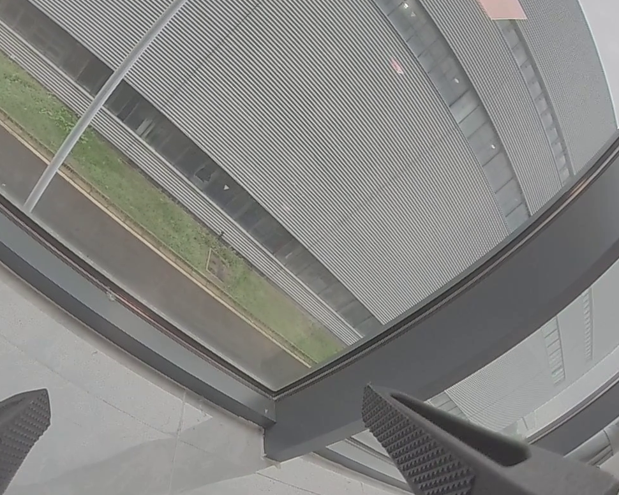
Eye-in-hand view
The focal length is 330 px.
[request] Which one's further back, point (187, 440) or point (348, 380)?
[a] point (348, 380)
[b] point (187, 440)
[reply] [a] point (348, 380)
[request] Estimate the true distance between point (323, 227) and point (381, 273).
[a] 6.9 inches
[b] 12.9 inches
[c] 45.2 inches
[d] 24.1 inches
[reply] [a] 6.9 inches
[request] How far is point (397, 285) from me, looking through this camera?
[a] 47.4 inches
[b] 28.7 inches
[reply] [b] 28.7 inches
[request] What is the true 3D distance from point (187, 440) to point (388, 319)?
[a] 20.0 inches
[b] 9.8 inches
[reply] [a] 20.0 inches
[request] please estimate depth for point (388, 319)
[a] 30.8 inches
[b] 67.0 inches
[reply] [a] 30.8 inches
[request] Depth of point (323, 227) from the viewer?
[a] 45.4 inches
[b] 85.1 inches
[c] 24.2 inches
[d] 12.9 inches
[reply] [c] 24.2 inches
[request] what is distance between point (14, 318) and point (348, 380)
[a] 54.5 inches
[b] 27.7 inches
[reply] [b] 27.7 inches
[request] Which is farther from the spot the photo was taken from, point (381, 273) or point (14, 318)?
[a] point (381, 273)
[b] point (14, 318)
[reply] [a] point (381, 273)
